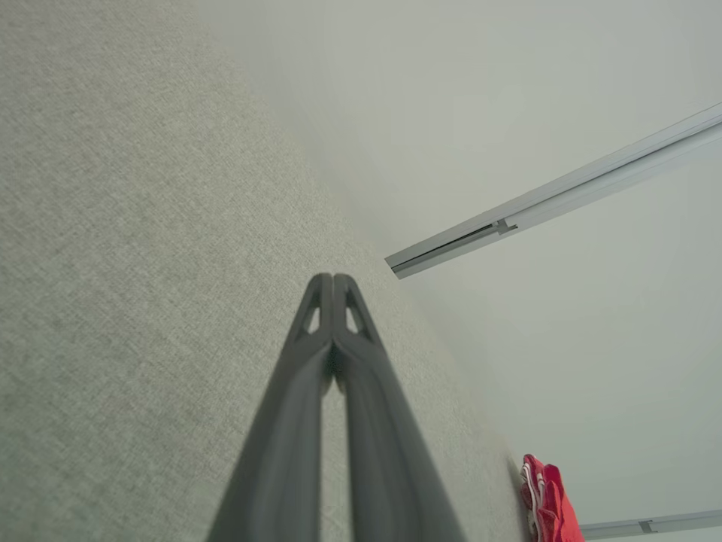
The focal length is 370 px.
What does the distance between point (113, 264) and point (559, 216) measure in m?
0.72

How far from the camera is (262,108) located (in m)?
0.34

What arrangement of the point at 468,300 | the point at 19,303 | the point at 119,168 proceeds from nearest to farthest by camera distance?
the point at 19,303 < the point at 119,168 < the point at 468,300

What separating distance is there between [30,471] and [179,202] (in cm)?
13.7

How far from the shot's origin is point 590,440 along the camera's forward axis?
3.190 ft

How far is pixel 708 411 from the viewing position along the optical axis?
85.6 centimetres

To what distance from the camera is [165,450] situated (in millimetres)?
144

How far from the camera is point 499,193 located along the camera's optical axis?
0.69 m

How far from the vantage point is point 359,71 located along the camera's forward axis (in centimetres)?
61.1

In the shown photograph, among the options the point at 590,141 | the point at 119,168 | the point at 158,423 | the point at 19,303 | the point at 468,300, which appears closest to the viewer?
the point at 19,303

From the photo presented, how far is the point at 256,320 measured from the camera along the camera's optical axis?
21.5cm

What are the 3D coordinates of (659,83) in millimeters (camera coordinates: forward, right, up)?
(553, 454, 286)

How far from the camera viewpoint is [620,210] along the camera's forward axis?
26.10 inches

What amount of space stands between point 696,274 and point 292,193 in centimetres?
79.2

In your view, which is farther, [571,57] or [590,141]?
[590,141]

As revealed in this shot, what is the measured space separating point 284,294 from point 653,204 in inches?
27.68

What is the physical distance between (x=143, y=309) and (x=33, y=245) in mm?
47

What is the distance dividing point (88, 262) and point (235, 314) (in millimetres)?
76

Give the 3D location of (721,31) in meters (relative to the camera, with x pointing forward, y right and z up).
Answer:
(0.505, 0.516, 0.340)

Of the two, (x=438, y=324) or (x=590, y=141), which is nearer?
(x=590, y=141)

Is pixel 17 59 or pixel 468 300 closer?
pixel 17 59

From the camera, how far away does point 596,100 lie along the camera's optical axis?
0.58 m

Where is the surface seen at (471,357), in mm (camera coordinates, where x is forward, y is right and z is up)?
(906, 267, -206)
